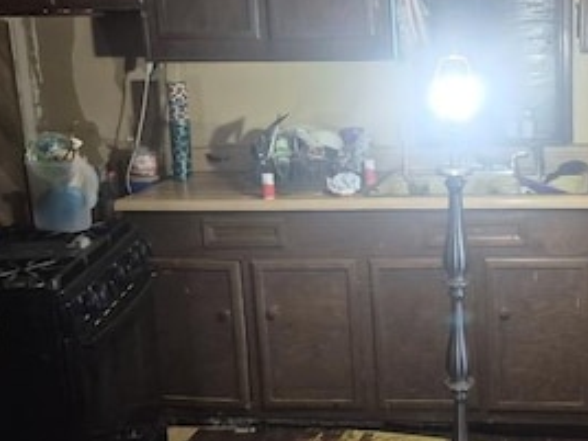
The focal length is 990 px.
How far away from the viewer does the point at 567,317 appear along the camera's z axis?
329 cm

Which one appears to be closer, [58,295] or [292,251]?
[58,295]

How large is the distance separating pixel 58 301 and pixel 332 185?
1.16 metres

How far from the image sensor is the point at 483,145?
3688 millimetres

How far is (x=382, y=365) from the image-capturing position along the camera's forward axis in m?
3.52

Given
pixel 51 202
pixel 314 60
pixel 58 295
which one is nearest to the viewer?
pixel 58 295

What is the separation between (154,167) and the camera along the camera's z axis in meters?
3.87

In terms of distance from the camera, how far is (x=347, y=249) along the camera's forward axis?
3460mm

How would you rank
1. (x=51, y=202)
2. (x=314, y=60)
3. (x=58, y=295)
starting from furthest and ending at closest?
(x=314, y=60) > (x=51, y=202) > (x=58, y=295)

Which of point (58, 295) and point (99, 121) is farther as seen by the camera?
point (99, 121)

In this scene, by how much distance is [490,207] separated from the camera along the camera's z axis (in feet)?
10.6

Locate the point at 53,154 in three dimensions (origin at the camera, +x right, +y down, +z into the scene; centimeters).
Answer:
(-73, -20, 321)

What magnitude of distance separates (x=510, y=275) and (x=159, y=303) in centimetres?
127

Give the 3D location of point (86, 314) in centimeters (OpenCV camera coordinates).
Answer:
(-54, 25, 274)

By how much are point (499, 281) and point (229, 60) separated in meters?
1.32

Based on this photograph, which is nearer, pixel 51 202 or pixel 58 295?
pixel 58 295

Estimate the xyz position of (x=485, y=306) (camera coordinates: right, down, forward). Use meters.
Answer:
(0.66, 0.30, 3.35)

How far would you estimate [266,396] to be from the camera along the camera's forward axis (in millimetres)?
3654

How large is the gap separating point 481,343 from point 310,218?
0.74 meters

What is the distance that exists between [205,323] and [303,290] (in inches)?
15.3

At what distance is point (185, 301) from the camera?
365cm

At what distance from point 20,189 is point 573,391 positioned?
208 cm

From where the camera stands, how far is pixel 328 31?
3.62 metres
